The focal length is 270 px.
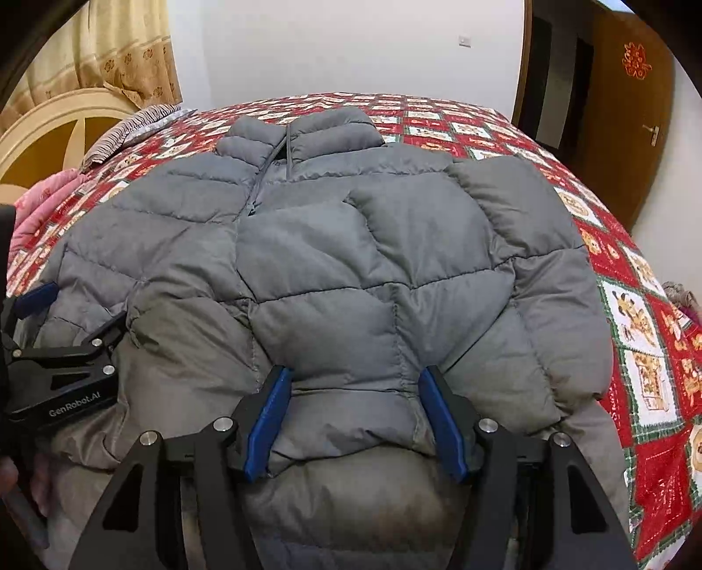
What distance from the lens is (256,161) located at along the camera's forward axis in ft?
0.804

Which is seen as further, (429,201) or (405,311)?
(429,201)

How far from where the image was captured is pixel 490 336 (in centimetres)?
10.3

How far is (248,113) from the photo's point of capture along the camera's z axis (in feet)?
2.095

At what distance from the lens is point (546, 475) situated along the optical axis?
4.8cm

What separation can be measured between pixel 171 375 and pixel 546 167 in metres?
0.538

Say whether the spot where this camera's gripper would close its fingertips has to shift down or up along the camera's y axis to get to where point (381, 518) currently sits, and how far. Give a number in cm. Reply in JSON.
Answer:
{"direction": "down", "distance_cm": 3.3}

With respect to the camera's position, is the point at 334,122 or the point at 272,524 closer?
the point at 272,524

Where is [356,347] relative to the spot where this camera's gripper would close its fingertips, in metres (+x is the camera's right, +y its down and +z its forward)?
(0.000, -0.018, -0.026)

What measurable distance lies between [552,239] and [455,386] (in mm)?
98

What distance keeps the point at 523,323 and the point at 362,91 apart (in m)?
2.103

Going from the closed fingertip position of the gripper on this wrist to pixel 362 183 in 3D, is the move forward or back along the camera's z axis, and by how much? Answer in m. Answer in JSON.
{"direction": "forward", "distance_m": 0.068}

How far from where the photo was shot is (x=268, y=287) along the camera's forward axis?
12.0cm

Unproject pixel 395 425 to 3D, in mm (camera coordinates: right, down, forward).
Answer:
(15, 43, 87)

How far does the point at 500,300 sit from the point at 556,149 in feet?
14.086

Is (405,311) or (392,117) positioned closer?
(405,311)

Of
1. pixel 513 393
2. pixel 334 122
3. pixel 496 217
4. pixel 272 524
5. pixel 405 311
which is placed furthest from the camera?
pixel 334 122

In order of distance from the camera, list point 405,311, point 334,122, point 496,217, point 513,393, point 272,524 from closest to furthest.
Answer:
point 272,524
point 513,393
point 405,311
point 496,217
point 334,122

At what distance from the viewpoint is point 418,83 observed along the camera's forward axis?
1.417m

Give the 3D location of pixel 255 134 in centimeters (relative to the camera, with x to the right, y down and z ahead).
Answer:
(-11.5, -19.5, 25.7)

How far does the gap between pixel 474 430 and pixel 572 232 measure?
138 mm

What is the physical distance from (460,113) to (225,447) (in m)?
0.815

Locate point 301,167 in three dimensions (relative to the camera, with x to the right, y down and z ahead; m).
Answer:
(-0.050, -0.127, 0.231)

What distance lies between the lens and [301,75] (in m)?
1.465

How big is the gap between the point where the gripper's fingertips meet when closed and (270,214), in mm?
102

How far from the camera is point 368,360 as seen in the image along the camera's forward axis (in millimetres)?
101

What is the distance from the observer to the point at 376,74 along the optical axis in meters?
1.410
